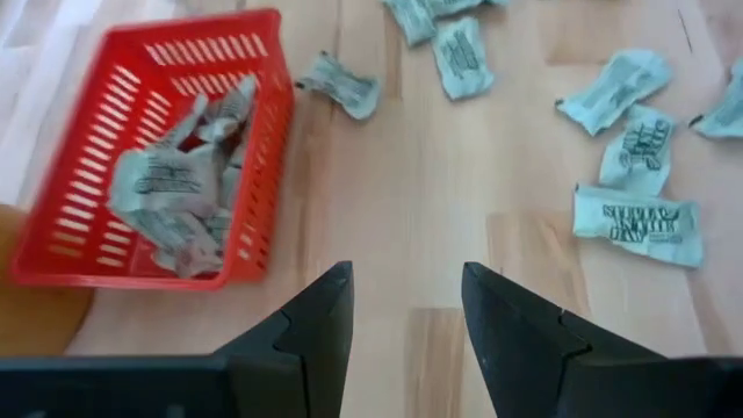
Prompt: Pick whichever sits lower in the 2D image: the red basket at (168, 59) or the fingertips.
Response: the fingertips

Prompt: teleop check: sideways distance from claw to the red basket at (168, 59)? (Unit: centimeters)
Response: left by 13.8

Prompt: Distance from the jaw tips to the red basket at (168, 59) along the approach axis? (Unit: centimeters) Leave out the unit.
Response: 15.2

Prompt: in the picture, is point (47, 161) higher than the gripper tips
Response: yes

